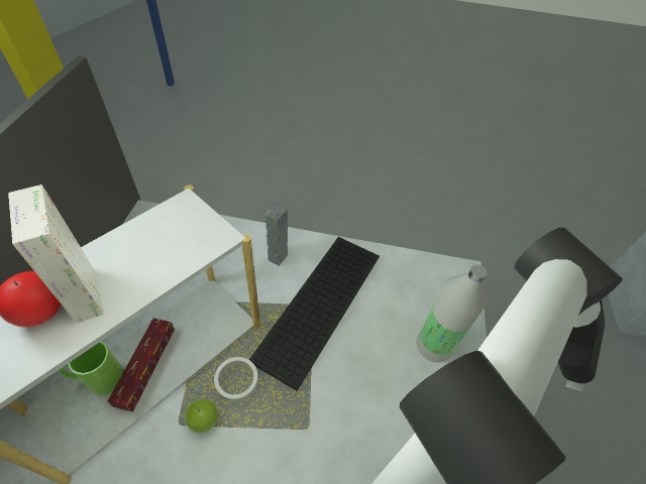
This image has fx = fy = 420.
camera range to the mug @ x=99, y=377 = 83 cm.
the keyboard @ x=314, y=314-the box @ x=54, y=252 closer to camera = The box.
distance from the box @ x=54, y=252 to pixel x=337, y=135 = 245 cm.
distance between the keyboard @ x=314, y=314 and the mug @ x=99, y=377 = 48 cm.
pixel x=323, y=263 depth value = 114 cm.
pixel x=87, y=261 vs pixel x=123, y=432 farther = Pixel x=123, y=432.
